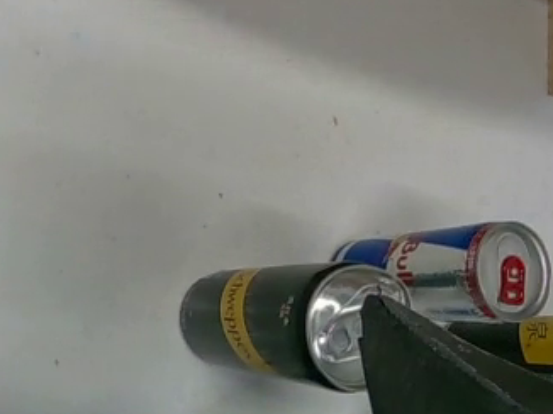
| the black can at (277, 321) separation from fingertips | 0.148 metres |
